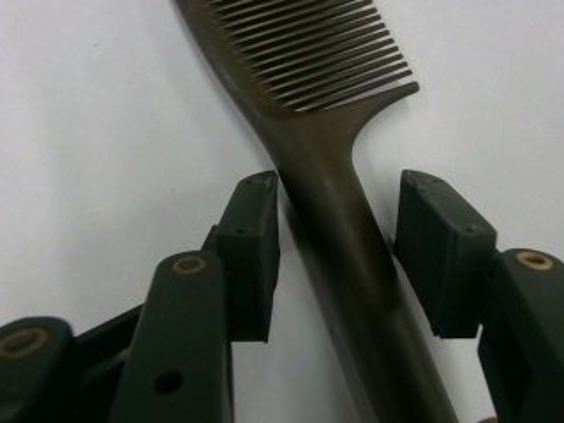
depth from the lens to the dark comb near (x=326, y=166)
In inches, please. Estimated at 3.7 inches.
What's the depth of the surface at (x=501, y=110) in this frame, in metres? It's roughly 0.112 metres from the lens.
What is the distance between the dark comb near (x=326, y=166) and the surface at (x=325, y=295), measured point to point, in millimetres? Approximately 34 millimetres.
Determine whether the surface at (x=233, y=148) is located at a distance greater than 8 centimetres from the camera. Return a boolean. true
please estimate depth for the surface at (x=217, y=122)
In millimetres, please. I'd estimate 114 millimetres.
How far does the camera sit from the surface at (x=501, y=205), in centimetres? 11.0 centimetres, roughly.
